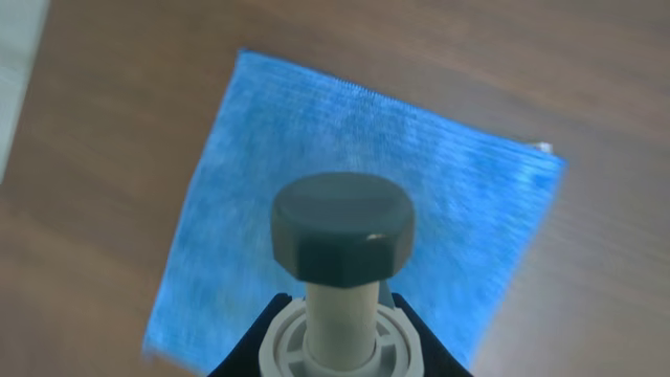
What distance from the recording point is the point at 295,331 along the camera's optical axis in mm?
77

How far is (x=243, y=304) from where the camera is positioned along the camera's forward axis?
31.5 centimetres

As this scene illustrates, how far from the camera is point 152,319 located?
0.328 metres

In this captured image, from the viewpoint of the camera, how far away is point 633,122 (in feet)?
0.887

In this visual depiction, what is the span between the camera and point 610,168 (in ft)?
0.900

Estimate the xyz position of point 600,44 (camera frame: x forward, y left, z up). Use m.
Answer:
(0.270, -0.218, 0.117)

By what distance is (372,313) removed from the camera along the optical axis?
0.221ft

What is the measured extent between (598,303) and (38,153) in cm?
53.2

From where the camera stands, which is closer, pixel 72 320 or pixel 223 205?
pixel 223 205

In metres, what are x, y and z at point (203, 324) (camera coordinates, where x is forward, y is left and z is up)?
(0.321, 0.118, -0.128)

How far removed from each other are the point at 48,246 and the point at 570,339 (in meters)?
0.494

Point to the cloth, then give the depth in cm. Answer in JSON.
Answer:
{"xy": [263, 157], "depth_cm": 30.5}

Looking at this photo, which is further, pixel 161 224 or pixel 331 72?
pixel 161 224

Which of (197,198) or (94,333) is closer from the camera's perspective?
(197,198)

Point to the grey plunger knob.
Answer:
(342, 224)

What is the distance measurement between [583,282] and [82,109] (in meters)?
0.479

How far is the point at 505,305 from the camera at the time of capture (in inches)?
11.42

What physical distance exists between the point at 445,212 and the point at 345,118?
0.382 ft

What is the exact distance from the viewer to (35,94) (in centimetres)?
32.9
